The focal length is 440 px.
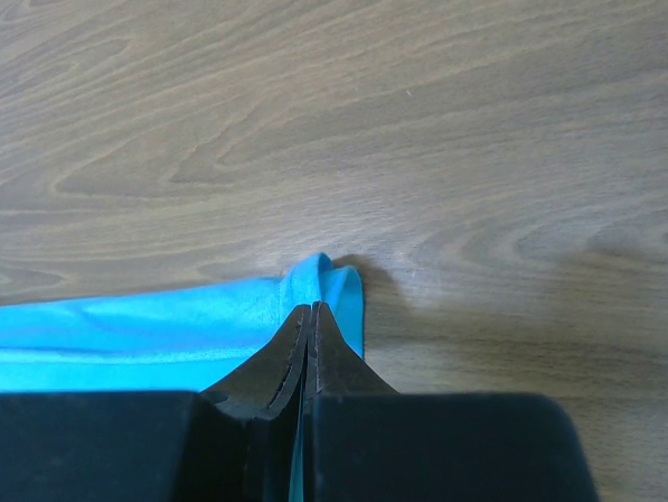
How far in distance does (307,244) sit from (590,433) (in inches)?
5.69

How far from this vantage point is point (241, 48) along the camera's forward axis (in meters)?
0.260

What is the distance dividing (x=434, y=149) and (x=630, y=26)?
0.083 meters

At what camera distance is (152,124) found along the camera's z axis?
0.293 m

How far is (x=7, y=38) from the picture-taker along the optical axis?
1.323 feet

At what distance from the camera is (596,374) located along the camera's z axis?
0.162 metres

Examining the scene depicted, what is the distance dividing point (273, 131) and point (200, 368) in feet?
0.458

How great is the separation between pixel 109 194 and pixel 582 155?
0.956 feet

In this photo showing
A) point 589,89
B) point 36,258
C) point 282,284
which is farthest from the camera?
point 36,258

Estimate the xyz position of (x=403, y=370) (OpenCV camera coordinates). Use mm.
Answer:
(31, 53, 197)

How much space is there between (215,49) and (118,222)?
0.436 ft

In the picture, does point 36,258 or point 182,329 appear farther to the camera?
point 36,258

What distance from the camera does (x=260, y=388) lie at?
79mm

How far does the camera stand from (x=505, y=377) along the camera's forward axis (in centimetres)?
17.7

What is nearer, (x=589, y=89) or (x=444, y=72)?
(x=589, y=89)

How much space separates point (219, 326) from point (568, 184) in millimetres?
186

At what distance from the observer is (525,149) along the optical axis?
18.0 centimetres

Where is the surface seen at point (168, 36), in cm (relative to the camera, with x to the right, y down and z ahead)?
(-11.0, -14.3, 29.2)

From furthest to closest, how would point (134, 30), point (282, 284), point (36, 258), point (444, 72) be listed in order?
point (36, 258)
point (134, 30)
point (282, 284)
point (444, 72)

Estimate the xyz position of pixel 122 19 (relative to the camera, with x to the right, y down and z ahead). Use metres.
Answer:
(-0.154, -0.169, 0.319)

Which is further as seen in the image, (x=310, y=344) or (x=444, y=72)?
(x=444, y=72)

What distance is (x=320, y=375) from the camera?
8.6 cm

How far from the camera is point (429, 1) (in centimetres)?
20.5
